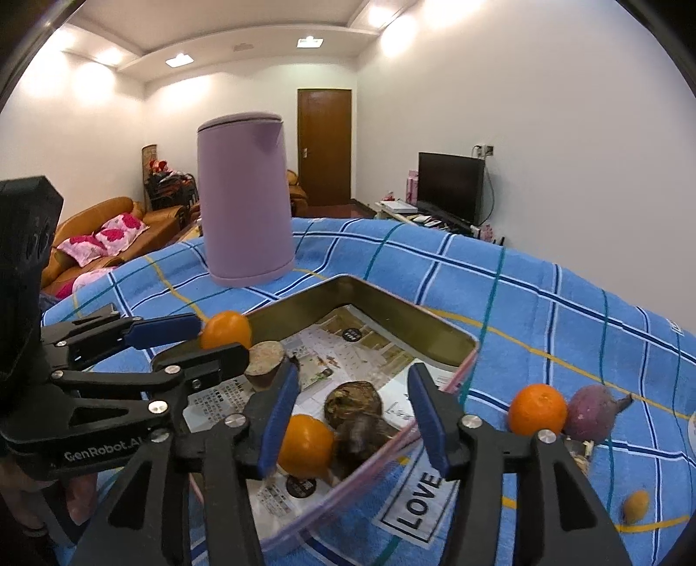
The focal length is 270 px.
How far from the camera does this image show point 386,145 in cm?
281.4

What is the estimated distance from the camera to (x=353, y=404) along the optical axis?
159 millimetres

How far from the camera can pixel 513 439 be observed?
64 millimetres

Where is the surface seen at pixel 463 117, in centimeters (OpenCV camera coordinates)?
(83.0, -134.2, 150.7)

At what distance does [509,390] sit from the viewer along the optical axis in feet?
0.617

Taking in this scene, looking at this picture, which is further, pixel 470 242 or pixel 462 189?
pixel 462 189

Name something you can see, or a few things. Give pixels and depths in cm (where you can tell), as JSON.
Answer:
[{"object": "small yellow fruit", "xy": [636, 505]}, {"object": "dark wrinkled fruit", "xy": [355, 403], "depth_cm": 15.9}, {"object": "purple tuber", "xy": [594, 414]}]

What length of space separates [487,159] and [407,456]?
1.852 meters

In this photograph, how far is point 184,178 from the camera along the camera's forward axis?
9.904 feet

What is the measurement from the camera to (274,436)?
3.02 inches

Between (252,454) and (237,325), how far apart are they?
11.2 cm

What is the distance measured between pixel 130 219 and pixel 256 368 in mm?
3015

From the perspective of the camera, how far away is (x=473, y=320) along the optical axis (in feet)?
0.831

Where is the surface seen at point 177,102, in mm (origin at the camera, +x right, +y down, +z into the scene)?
(-2740, -3112, 2670)

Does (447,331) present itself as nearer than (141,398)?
No

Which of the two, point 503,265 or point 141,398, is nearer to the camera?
point 141,398

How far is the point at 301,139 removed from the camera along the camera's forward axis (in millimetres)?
3606

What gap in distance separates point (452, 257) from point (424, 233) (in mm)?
60
